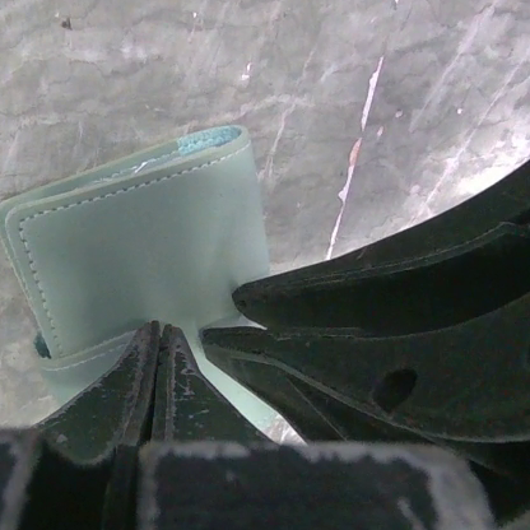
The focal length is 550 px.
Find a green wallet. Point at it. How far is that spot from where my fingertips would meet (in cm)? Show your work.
Where the fingertips would meet: pixel (164, 335), depth ~ 14.9 cm
Green wallet: pixel (134, 241), depth ~ 14.8 cm
Ahead = object depth - fingertip depth = 14.8 - 14.9 = -0.1 cm
Right of the fingertips ~ -0.8 cm
Down from the fingertips ~ -2.5 cm
Distance = sqrt(ahead**2 + right**2 + down**2) = sqrt((-0.1)**2 + (-0.8)**2 + (-2.5)**2) = 2.6 cm
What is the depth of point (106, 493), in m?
0.047
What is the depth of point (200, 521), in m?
0.031
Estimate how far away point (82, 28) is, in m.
0.145
